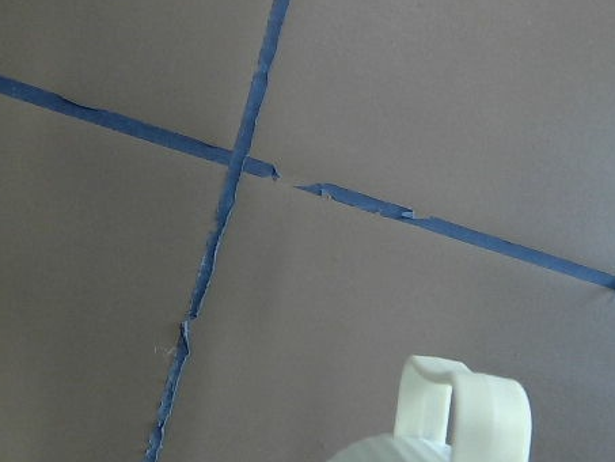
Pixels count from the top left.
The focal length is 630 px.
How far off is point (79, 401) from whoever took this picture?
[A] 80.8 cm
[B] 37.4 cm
[B] 37.4 cm
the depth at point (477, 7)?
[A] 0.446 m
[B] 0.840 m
[A] 0.446 m
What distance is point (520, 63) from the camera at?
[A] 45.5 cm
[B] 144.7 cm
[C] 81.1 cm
[A] 45.5 cm
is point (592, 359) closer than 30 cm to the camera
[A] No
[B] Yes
[A] No
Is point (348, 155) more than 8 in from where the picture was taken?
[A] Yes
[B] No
[A] Yes
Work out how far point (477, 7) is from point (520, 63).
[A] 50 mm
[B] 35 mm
[A] 50 mm
